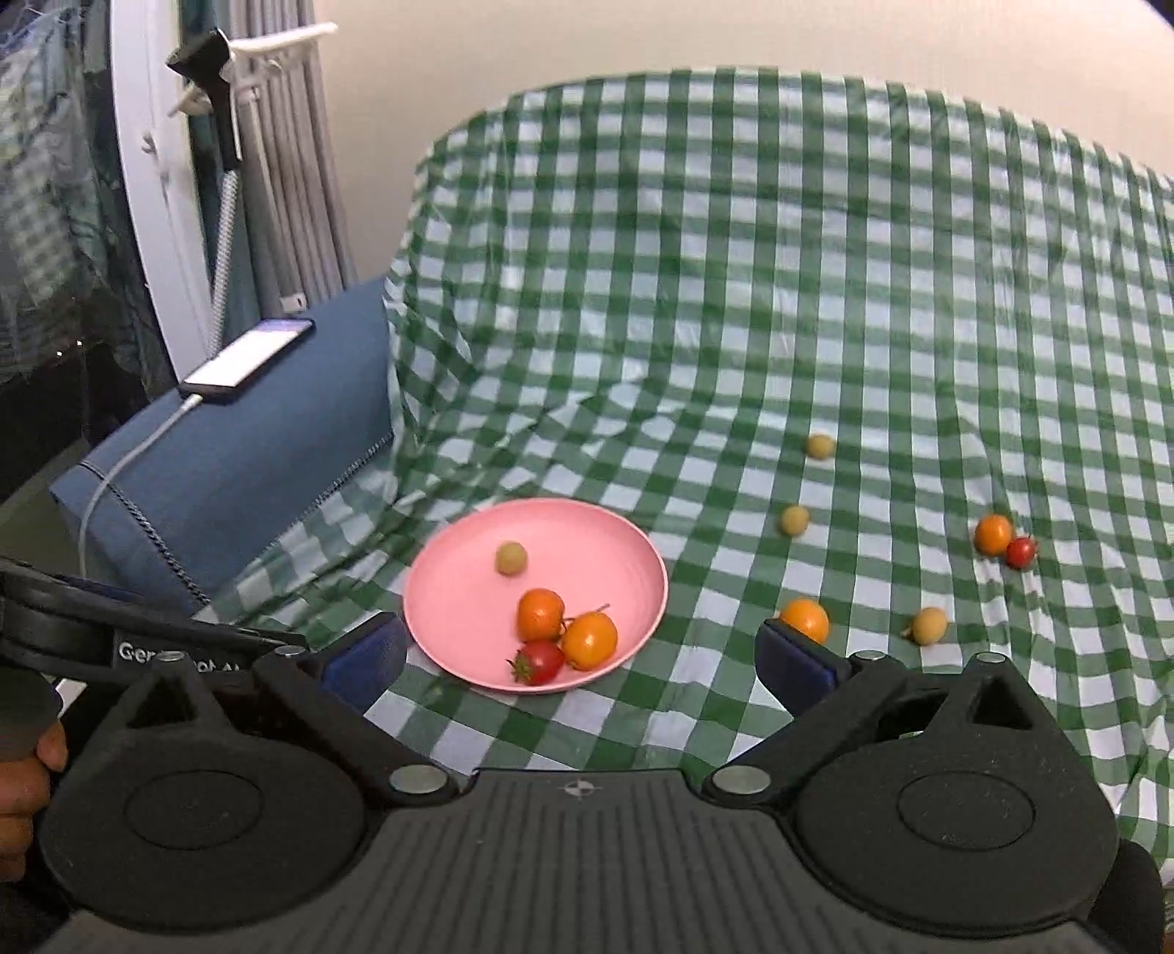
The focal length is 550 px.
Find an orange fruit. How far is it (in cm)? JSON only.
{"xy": [540, 607], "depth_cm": 37.1}
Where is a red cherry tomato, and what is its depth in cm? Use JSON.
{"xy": [1021, 551], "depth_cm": 38.2}
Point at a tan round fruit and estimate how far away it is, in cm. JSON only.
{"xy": [511, 558], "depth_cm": 43.2}
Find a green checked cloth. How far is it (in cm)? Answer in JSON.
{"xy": [642, 282], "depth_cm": 68.1}
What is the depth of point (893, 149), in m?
0.53
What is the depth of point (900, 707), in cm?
7.4
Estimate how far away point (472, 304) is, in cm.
68.4
